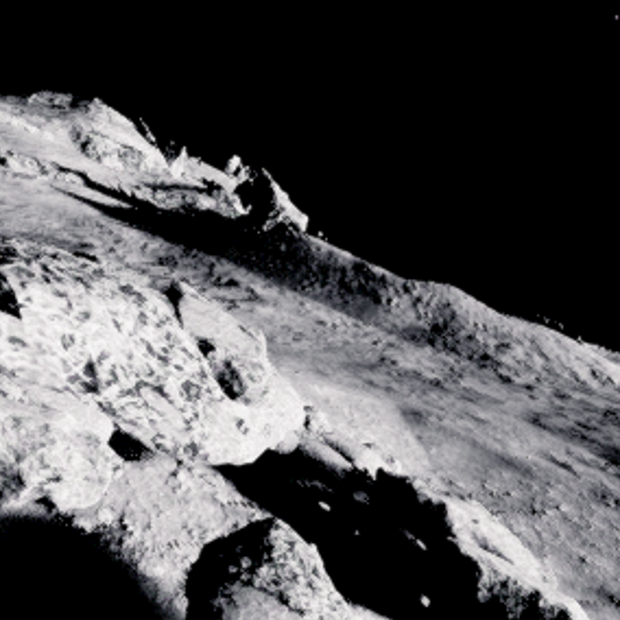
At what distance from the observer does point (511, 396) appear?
16578 millimetres

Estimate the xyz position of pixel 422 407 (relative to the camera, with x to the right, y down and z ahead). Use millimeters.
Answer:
(1638, 1497, 10380)

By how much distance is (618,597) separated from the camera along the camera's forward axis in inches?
203

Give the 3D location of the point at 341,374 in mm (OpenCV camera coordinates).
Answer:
(525, 1199, 12292)

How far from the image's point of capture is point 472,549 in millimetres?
3844

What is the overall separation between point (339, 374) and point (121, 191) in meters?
37.2

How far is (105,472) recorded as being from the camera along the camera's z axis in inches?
97.4

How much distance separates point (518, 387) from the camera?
19631mm

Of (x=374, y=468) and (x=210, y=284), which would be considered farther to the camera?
(x=210, y=284)

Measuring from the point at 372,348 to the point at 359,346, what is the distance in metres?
0.57

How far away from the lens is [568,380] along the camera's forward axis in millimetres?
26318

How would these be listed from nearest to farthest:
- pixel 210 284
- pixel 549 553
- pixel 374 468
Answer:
pixel 374 468 → pixel 549 553 → pixel 210 284

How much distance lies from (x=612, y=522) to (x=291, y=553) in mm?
5173

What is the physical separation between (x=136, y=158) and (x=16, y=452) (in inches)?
2143

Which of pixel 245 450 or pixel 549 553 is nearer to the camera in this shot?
pixel 245 450

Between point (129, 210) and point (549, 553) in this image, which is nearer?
point (549, 553)

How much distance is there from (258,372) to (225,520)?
88cm

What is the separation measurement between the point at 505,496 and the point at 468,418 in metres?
3.78

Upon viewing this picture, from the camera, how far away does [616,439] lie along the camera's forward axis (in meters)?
12.6

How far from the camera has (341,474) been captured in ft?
14.4

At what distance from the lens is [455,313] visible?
31.9 m

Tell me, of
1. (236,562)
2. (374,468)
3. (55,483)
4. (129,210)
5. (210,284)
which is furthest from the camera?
(129,210)

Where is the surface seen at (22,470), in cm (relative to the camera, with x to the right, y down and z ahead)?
(-93, 52, 214)
